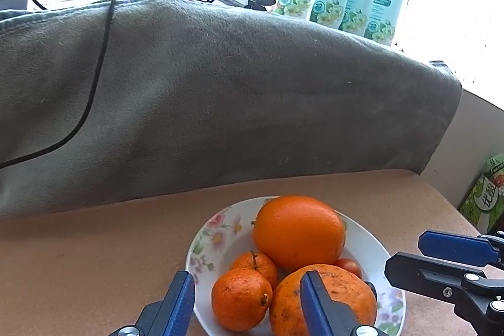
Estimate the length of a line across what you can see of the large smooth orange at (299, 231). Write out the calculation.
Real size ≈ 7.5 cm
Edge pixels: (252, 240), (344, 223)
Size in the image = √((344 - 252)² + (240 - 223)²) = 94 px
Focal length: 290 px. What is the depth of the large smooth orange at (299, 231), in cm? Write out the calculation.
Depth = focal length × real size / size in the image = 290 × 7.5 / 94 = 23.1 cm
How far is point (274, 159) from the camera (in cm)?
30.9
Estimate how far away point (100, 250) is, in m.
0.23
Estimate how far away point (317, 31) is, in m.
0.23
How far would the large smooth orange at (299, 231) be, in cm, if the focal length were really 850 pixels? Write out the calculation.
Depth = focal length × real size / size in the image = 850 × 7.5 / 94 = 67.8 cm
